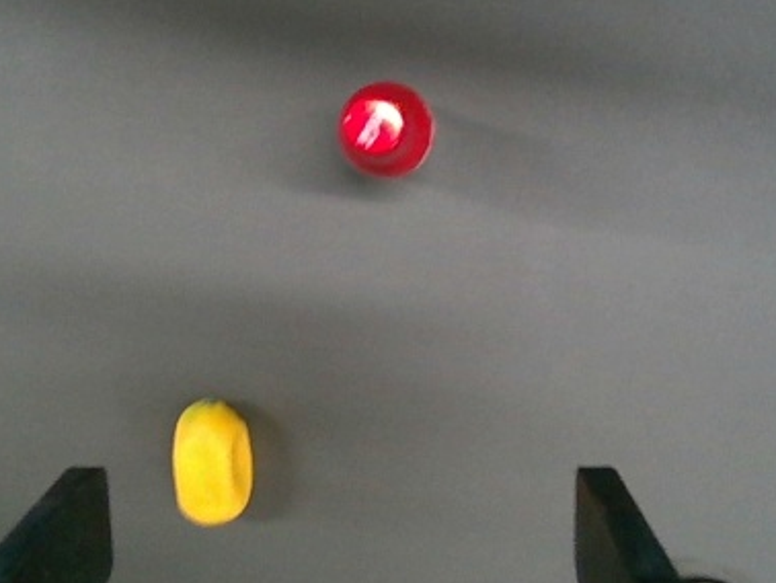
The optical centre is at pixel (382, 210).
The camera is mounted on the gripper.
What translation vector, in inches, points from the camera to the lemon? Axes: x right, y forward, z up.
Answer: (-4.3, 19.9, -6.3)
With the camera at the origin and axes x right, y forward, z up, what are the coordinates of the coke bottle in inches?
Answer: (0.1, 14.9, 1.6)
